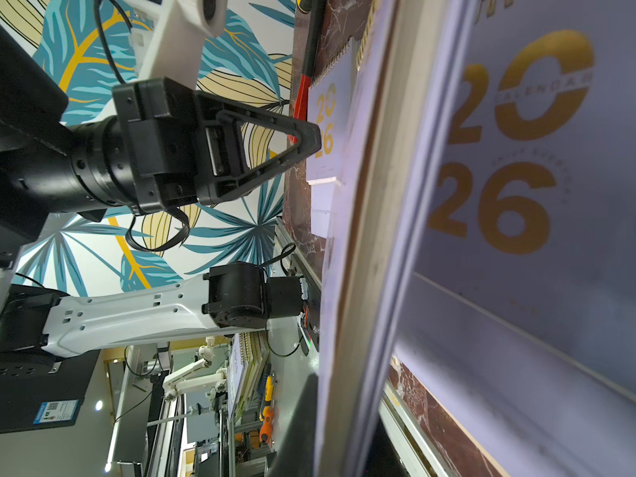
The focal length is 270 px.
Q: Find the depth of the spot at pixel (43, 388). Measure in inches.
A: 28.5in
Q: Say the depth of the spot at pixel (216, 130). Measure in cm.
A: 17.5cm
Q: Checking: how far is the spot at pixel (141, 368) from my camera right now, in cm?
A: 89.6cm
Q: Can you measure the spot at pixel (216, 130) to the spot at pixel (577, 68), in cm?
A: 17.8cm
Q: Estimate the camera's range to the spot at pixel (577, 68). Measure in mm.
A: 85mm
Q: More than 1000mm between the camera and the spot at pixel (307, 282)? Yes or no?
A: No
